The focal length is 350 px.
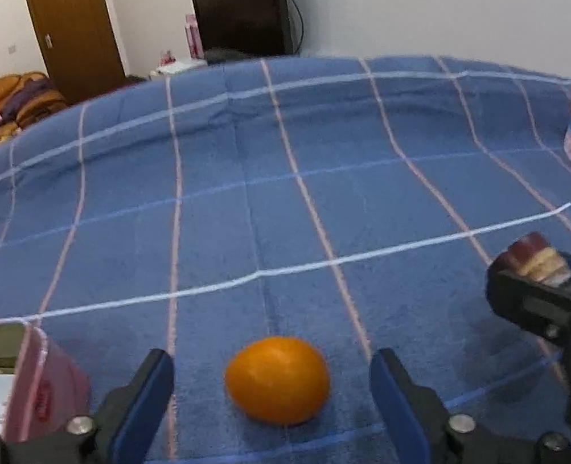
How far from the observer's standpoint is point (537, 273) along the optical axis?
4.25 inches

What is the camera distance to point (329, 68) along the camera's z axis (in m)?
0.288

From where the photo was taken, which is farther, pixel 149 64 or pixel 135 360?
pixel 149 64

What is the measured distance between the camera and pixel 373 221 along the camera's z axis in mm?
211

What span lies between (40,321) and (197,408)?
12.2 cm

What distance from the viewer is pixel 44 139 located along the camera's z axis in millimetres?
273

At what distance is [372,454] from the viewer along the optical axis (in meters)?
0.110

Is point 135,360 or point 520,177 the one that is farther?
point 520,177

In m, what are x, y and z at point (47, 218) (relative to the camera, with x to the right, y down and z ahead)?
(-0.203, -0.016, 0.248)

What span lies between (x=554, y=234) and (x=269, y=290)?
0.642 ft

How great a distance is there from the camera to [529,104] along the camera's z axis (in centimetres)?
28.9

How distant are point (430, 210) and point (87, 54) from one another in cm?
440.5

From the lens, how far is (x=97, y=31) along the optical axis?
3.175m

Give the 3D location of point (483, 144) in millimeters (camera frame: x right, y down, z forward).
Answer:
(184, -85, 281)

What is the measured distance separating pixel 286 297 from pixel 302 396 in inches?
2.52

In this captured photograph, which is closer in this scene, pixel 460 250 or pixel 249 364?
pixel 249 364

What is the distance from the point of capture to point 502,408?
114mm

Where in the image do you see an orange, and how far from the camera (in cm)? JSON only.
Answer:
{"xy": [278, 380], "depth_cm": 11.4}
